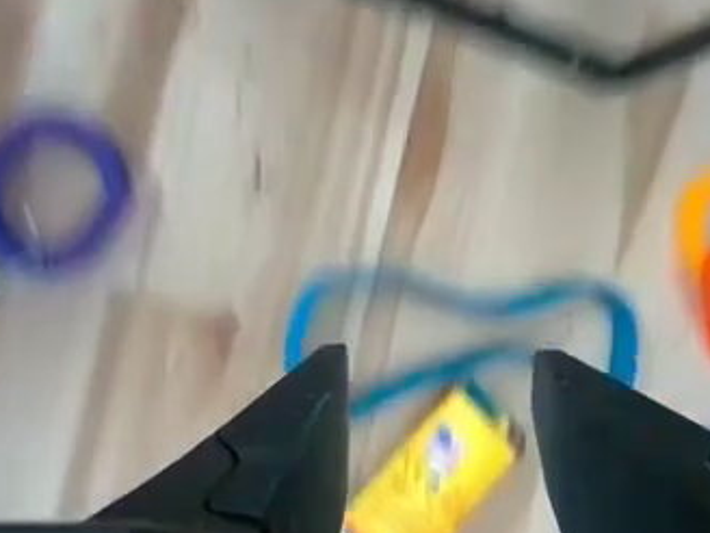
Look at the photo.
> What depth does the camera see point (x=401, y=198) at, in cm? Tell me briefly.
The estimated depth of point (x=401, y=198) from the camera is 26.3 cm.
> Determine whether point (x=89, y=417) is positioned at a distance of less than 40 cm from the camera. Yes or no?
yes
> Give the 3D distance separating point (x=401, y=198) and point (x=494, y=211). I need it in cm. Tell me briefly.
From point (x=401, y=198) to point (x=494, y=211) it is 3.8 cm.
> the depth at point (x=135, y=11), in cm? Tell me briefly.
The z-distance from the camera to point (x=135, y=11) is 23.5 cm.
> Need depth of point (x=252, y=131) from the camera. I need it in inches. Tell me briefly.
Looking through the camera, point (x=252, y=131) is about 9.7 in away.
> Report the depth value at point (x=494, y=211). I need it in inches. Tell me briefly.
The camera sees point (x=494, y=211) at a depth of 10.7 in.
